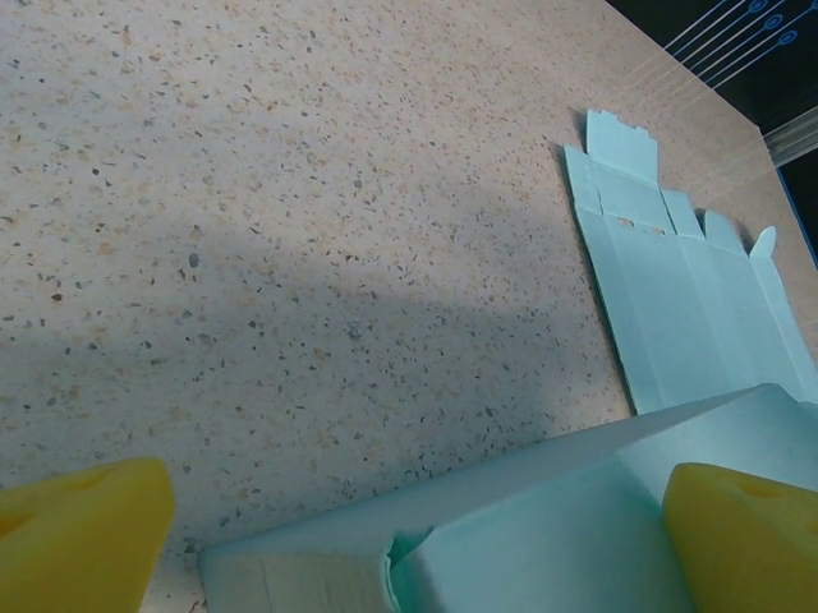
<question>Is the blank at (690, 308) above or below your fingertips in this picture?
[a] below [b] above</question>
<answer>b</answer>
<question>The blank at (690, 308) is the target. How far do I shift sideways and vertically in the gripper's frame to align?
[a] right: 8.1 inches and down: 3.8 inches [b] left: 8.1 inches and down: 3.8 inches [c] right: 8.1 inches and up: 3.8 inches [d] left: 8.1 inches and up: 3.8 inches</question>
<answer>a</answer>
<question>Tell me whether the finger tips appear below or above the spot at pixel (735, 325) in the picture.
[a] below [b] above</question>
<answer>a</answer>
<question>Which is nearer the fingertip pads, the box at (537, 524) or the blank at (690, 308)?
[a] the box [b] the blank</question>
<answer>a</answer>
